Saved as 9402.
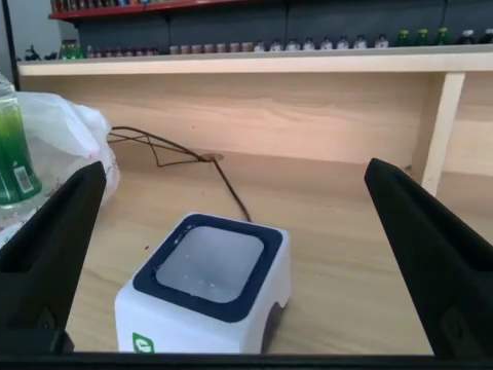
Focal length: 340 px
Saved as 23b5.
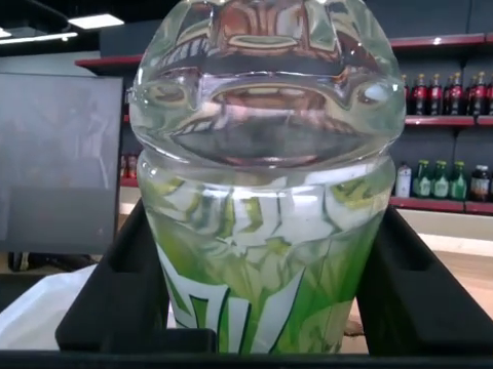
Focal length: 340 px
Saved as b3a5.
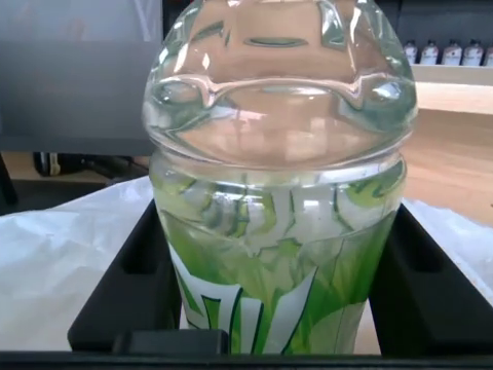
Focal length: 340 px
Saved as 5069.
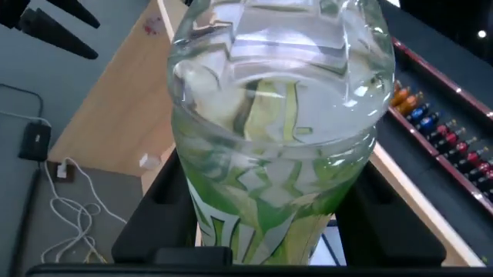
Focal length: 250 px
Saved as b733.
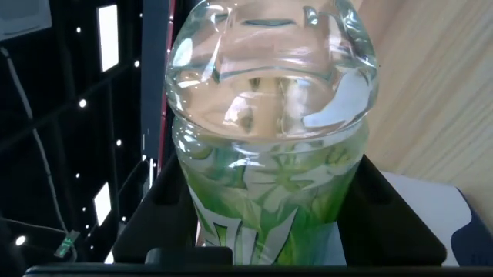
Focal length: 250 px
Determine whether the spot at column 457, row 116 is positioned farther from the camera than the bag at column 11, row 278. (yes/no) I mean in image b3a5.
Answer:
yes
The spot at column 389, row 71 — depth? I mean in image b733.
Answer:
It's 30.6 cm away.
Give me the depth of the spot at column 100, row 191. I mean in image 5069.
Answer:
Close to 131.2 cm.
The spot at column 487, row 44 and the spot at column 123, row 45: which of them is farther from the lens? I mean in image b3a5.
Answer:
My answer is the spot at column 487, row 44.
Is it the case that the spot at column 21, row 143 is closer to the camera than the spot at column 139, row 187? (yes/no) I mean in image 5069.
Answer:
yes
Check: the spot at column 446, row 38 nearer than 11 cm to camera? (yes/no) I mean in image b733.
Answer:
no
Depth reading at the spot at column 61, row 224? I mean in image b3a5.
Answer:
It's roughly 11.7 cm from the lens.
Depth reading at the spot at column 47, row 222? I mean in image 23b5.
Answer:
The spot at column 47, row 222 sits about 51.3 cm away.
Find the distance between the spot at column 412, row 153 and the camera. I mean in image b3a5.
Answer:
It's roughly 35.1 cm from the lens.
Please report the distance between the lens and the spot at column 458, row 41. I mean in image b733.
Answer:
Somewhere near 21.1 cm.
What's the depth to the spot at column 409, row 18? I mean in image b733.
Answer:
That's 28.5 cm.
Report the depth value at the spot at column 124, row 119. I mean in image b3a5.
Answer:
31.9 cm, roughly.
